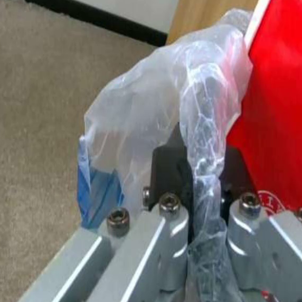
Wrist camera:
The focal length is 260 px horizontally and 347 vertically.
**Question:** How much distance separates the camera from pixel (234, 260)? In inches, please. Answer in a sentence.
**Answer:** From where the picture was taken, pixel (234, 260) is about 3.7 in away.

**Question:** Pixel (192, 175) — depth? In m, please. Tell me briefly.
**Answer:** Pixel (192, 175) sits 0.107 m from the camera.

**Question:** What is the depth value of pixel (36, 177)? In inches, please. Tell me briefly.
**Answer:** Pixel (36, 177) has a depth from the camera of 22.8 in.

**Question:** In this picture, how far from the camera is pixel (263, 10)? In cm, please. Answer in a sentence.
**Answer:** The estimated depth of pixel (263, 10) from the camera is 13.7 cm.

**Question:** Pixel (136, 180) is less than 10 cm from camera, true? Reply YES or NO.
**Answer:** NO

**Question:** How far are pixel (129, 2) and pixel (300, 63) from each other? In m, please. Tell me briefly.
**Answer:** The distance of pixel (129, 2) from pixel (300, 63) is about 0.963 m.

